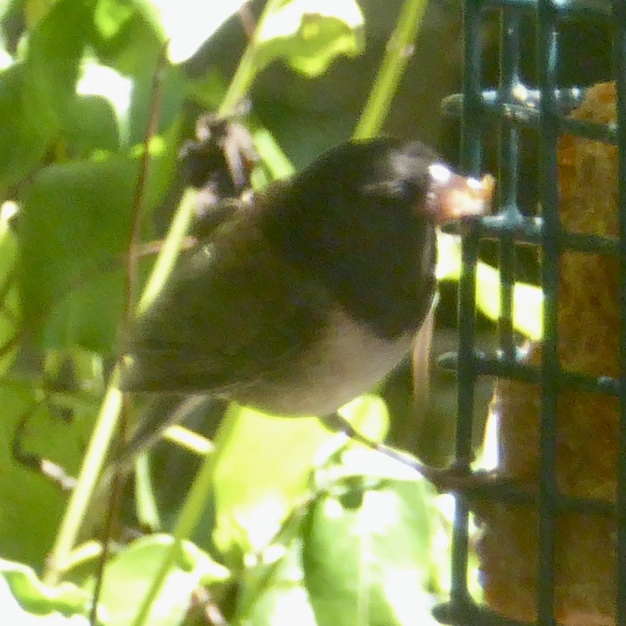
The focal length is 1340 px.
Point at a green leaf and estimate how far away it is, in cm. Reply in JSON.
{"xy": [82, 243], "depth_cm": 37.8}
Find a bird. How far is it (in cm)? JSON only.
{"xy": [302, 285], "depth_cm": 35.0}
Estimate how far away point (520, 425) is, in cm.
31.0
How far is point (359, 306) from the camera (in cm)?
34.1
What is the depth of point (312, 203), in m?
0.342
